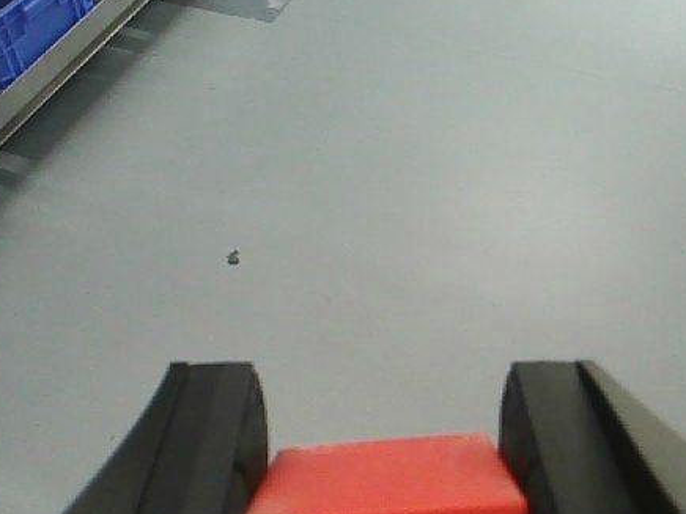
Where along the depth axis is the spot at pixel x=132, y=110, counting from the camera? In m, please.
From where the picture was taken, the spot at pixel x=132, y=110 is about 1.801 m away.
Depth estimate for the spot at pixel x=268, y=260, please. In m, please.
The spot at pixel x=268, y=260 is at a depth of 1.461 m.
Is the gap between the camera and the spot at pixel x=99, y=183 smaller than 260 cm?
yes
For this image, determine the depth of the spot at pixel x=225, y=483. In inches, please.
The distance from the camera to the spot at pixel x=225, y=483 is 3.9 in.
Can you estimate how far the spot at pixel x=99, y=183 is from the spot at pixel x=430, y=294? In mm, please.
The Euclidean distance from the spot at pixel x=430, y=294 to the spot at pixel x=99, y=183 measures 770 mm.
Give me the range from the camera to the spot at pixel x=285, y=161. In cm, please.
The spot at pixel x=285, y=161 is at a depth of 161.9 cm.
